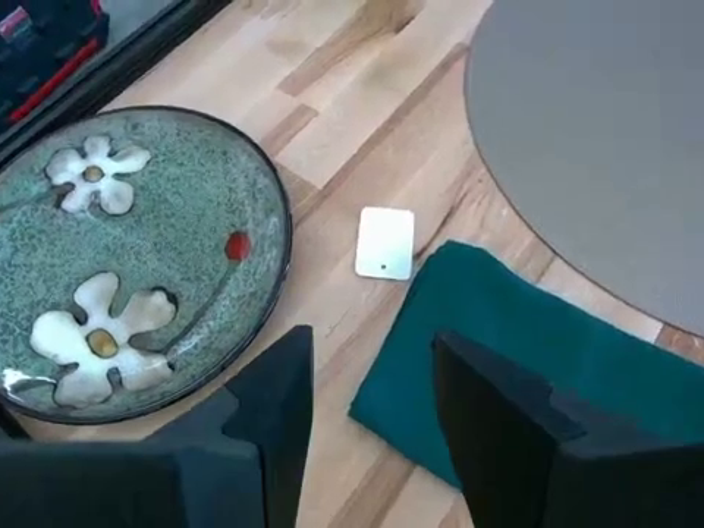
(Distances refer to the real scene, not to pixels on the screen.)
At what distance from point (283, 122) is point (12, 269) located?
0.20 m

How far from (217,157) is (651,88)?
31.6cm

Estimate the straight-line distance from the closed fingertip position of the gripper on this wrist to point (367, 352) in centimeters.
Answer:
17.1

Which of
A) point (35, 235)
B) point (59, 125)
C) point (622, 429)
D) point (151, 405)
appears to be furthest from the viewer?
point (59, 125)

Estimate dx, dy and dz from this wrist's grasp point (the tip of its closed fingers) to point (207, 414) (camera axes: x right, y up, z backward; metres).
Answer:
(-0.026, 0.000, 0.046)

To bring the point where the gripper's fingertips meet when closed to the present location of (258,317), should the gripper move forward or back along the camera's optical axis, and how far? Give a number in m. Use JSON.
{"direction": "forward", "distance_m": 0.153}

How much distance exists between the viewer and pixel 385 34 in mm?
385

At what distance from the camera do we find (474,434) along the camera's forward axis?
0.08 metres

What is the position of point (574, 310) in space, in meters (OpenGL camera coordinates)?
(0.126, -0.026, -0.273)

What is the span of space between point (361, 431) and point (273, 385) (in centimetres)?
20.1

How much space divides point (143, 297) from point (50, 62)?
146.7 cm

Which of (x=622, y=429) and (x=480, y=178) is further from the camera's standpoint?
(x=480, y=178)

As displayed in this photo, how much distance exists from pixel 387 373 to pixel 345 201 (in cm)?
12.1

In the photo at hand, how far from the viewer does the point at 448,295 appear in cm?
27.6

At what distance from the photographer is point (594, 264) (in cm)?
29.6

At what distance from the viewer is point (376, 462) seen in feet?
0.83

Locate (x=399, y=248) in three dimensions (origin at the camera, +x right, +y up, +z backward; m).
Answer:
(0.030, 0.010, -0.305)

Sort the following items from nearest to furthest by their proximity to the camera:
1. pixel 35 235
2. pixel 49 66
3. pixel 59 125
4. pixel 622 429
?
1. pixel 622 429
2. pixel 35 235
3. pixel 59 125
4. pixel 49 66

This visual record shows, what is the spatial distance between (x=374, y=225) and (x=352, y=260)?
29 millimetres

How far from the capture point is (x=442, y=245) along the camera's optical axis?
28.6 cm

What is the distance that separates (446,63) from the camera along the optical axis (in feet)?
1.21

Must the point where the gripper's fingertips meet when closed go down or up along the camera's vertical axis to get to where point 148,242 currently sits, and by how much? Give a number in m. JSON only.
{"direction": "up", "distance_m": 0.034}

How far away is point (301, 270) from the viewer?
11.83 inches

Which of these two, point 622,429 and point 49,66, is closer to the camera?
point 622,429

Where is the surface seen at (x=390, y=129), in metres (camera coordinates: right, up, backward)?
(0.028, 0.097, -0.345)

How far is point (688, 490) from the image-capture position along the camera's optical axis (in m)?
0.04

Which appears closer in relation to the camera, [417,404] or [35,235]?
[417,404]
